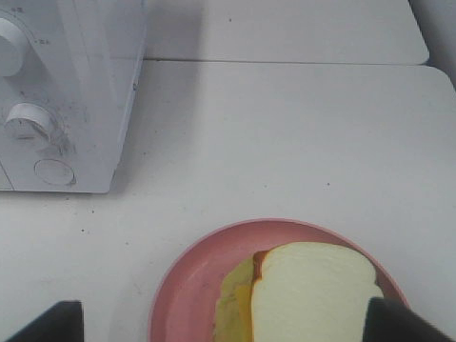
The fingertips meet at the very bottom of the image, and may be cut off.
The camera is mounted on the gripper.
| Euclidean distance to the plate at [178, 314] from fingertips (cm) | 29.0 |
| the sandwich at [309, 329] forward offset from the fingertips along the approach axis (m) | 0.193 |
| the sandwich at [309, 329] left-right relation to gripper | right |
